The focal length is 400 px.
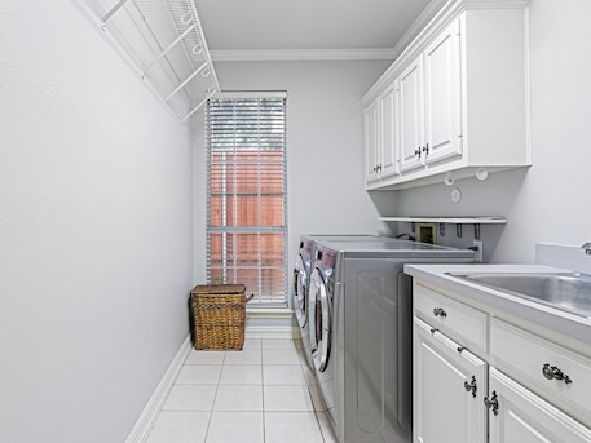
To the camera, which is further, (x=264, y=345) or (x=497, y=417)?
(x=264, y=345)

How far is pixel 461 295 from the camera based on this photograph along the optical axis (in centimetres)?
144

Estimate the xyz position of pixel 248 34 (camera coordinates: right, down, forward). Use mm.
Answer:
(-391, -1543, 3215)

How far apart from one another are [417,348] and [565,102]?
1184 millimetres

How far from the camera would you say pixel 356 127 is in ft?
12.2

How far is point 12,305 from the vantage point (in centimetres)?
87

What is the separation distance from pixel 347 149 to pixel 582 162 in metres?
2.18

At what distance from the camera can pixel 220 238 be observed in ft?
12.2

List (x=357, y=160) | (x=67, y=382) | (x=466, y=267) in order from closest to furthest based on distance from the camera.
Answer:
(x=67, y=382) → (x=466, y=267) → (x=357, y=160)

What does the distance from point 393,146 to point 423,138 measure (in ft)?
1.68

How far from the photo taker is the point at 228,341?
3.29 meters

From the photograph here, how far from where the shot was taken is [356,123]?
147 inches

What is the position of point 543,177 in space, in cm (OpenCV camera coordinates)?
(108, -20, 188)

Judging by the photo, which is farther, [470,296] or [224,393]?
[224,393]

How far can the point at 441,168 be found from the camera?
2.20m

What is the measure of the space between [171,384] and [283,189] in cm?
195

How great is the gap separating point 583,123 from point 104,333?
6.59 ft

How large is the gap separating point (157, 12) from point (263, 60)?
5.47 feet

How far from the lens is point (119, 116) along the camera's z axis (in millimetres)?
1626

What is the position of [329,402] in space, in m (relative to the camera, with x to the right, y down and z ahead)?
(0.17, 0.97, 2.18)

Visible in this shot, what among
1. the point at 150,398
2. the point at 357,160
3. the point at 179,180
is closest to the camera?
the point at 150,398

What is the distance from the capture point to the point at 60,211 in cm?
111

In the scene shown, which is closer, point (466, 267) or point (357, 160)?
point (466, 267)
